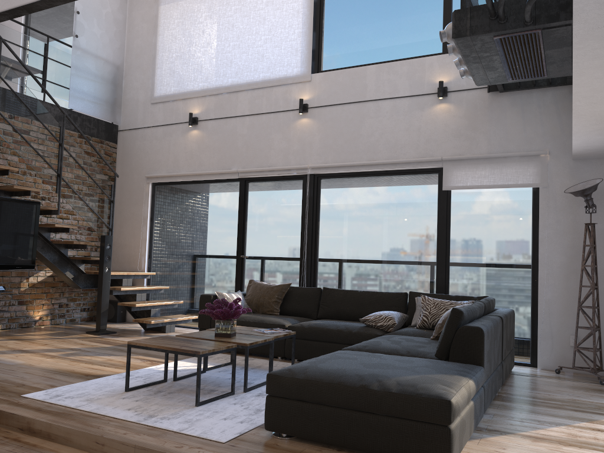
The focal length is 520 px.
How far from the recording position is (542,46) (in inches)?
138

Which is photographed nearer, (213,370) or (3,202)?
(213,370)

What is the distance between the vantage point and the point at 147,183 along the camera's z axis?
7.64 metres

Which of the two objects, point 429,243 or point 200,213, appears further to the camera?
point 200,213

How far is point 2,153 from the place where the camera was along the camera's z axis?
6.37m

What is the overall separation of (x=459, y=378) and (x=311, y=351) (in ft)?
7.36

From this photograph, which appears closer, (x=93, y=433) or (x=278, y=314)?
(x=93, y=433)

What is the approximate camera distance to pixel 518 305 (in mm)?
5321

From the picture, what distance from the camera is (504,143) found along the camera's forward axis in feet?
17.7

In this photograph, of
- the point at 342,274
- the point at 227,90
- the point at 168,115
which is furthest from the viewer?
the point at 168,115

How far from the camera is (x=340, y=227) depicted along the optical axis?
6.28m

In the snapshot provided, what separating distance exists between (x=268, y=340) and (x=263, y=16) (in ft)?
15.3

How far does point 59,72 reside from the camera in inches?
283

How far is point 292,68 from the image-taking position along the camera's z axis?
6.63 metres

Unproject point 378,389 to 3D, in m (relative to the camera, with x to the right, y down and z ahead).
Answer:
(0.38, 0.76, 2.57)

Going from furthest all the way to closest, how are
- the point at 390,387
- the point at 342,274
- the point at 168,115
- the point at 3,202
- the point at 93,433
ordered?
1. the point at 168,115
2. the point at 342,274
3. the point at 3,202
4. the point at 93,433
5. the point at 390,387

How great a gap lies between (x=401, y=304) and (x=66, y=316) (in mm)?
4675

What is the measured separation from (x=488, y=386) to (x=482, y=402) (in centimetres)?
31

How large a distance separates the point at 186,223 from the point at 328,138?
7.92ft

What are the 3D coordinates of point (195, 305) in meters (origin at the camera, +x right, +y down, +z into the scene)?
(-1.46, 0.97, 7.17)

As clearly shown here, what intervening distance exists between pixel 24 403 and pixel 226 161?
431 cm

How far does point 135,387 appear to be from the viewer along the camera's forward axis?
12.2 ft

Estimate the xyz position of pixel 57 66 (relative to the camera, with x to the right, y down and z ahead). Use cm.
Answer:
(-335, -229, 716)
